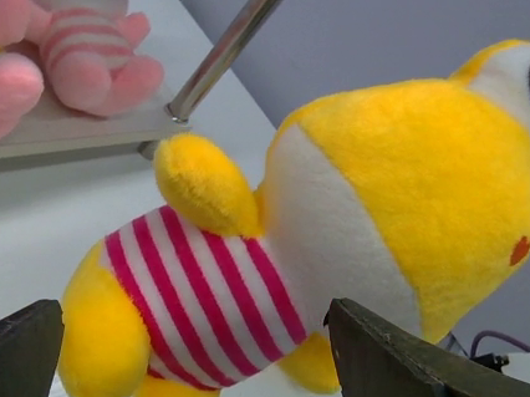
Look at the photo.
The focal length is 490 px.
**If this photo were flipped top-to-bottom, on which side of centre would the pink-striped pink toy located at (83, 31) be: right or left? Format: JSON**
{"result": "left"}

**With pixel x growing to the right, is the pink-striped pink toy's x-coordinate larger or smaller than the gripper's in the camera image? Format: JSON**
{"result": "smaller"}

